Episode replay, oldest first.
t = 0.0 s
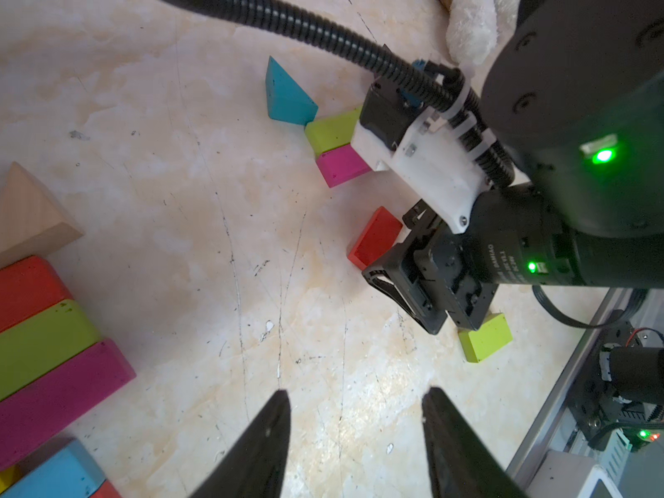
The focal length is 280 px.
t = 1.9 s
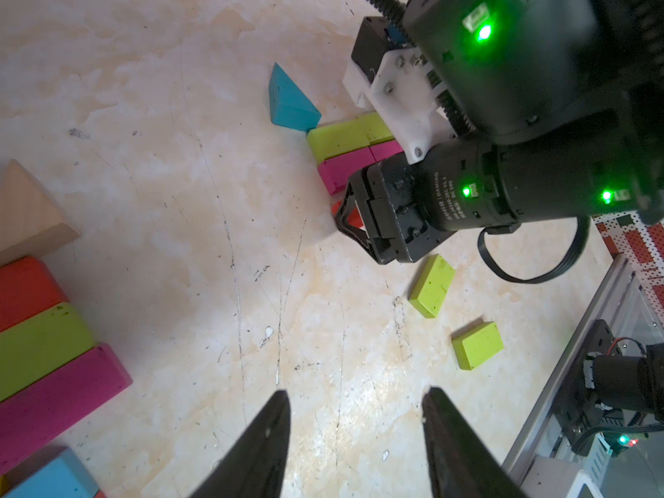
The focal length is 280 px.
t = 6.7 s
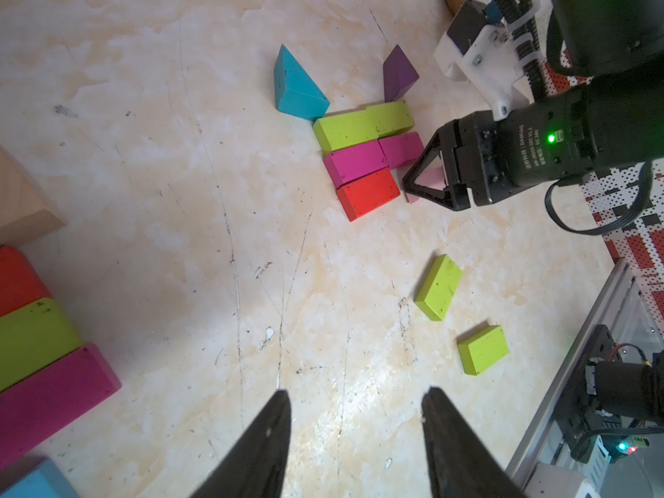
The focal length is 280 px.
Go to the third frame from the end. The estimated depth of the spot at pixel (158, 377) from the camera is 7.8 in.
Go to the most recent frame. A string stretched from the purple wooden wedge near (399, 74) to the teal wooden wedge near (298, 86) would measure 5.1 in.
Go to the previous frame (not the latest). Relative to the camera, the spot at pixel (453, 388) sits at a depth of 11.1 in.
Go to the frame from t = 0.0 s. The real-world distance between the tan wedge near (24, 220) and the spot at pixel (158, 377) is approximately 4.4 in.
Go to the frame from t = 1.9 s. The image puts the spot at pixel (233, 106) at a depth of 10.3 in.
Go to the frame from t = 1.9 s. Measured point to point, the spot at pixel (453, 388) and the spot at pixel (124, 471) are 10.6 in apart.
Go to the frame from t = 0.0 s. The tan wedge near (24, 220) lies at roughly 6.7 in from the camera.
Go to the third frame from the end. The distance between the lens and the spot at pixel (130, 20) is 9.7 in.
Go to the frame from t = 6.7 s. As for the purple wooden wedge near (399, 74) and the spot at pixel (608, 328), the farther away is the spot at pixel (608, 328).
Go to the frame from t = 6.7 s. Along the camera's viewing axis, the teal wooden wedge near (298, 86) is 9.2 in out.
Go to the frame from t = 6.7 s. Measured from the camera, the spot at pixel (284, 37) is 10.8 in away.
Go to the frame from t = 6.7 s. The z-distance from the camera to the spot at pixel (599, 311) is 16.6 in.
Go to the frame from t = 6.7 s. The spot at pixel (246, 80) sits 9.8 in from the camera.
